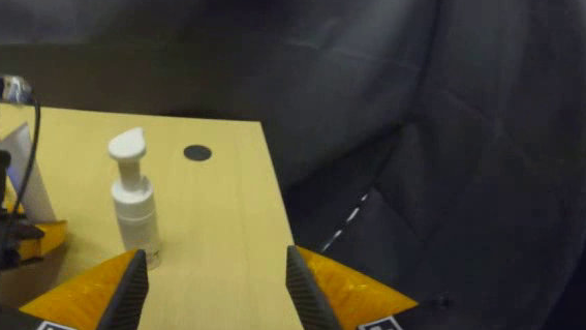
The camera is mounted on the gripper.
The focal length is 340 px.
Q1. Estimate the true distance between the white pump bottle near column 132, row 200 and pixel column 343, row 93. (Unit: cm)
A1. 60.9

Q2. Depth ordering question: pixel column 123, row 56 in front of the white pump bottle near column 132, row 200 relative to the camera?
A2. no

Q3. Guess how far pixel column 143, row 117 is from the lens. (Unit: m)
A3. 0.730

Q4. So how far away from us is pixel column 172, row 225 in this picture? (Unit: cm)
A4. 49.5

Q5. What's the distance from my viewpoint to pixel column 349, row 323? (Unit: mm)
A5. 96

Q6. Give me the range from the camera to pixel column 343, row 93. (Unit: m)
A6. 0.805

